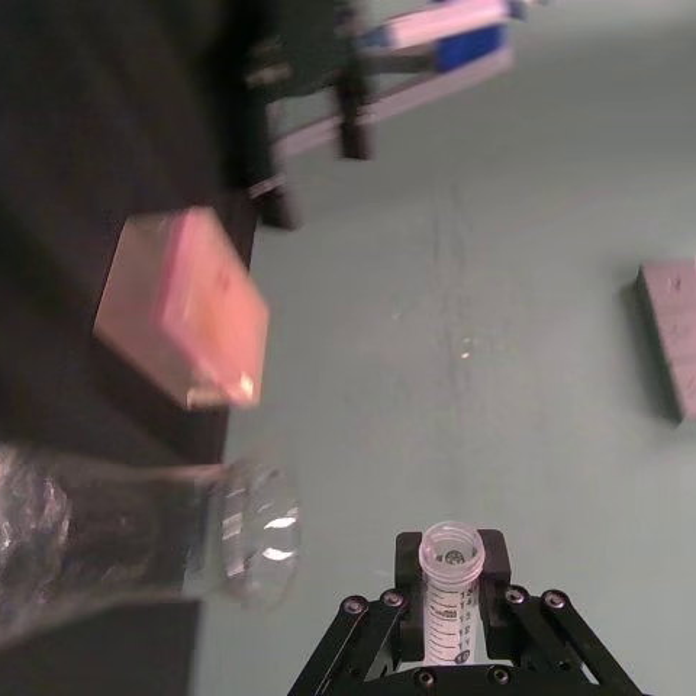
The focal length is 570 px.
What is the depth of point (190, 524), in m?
0.410
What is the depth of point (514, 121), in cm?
106.6
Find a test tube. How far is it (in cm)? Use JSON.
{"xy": [450, 547], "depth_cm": 15.0}
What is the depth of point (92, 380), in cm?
31.6
